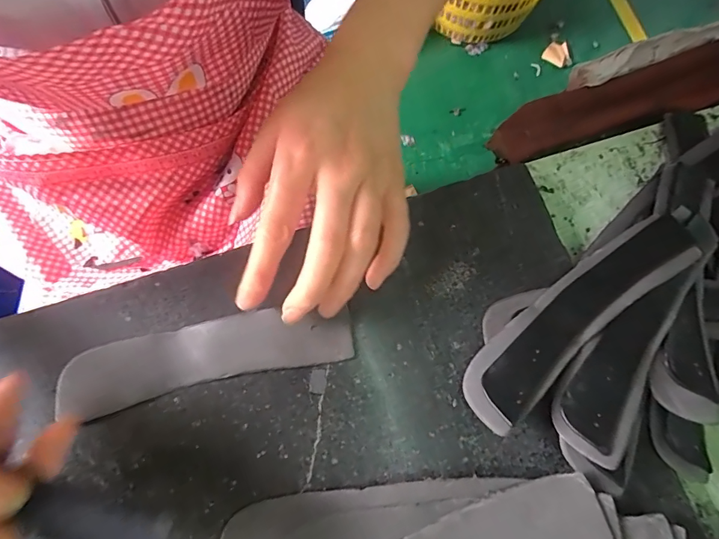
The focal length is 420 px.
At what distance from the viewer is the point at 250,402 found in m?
0.240

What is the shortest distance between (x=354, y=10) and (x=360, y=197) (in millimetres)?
118

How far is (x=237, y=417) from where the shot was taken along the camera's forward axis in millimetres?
238

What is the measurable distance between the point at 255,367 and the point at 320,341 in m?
0.040

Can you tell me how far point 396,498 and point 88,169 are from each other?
0.335 m

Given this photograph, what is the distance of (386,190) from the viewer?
0.231 m

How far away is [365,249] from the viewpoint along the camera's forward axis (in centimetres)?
21.9

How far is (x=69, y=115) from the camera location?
311 mm

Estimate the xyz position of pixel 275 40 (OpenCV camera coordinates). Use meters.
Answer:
(-0.076, -0.208, 0.377)

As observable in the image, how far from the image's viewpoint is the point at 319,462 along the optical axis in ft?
0.763

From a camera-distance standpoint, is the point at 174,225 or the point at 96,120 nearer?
the point at 96,120

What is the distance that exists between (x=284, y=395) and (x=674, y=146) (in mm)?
330

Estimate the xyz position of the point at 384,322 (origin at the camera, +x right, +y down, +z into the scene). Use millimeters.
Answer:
(15, 32, 253)

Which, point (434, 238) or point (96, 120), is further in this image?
point (96, 120)

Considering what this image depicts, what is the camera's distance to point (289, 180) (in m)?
0.218

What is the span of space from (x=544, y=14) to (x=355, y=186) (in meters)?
1.388

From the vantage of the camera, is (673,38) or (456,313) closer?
(456,313)

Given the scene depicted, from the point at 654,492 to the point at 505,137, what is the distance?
25.2cm

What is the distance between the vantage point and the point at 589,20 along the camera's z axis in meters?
1.251

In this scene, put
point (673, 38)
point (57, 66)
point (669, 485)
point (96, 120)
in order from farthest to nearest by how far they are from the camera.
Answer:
point (673, 38) > point (96, 120) > point (669, 485) > point (57, 66)

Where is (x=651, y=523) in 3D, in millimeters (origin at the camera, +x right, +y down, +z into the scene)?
(147, 128, 210)

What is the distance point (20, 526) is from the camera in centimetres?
16.5

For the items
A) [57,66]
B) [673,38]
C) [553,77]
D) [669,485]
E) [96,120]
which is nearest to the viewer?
[57,66]
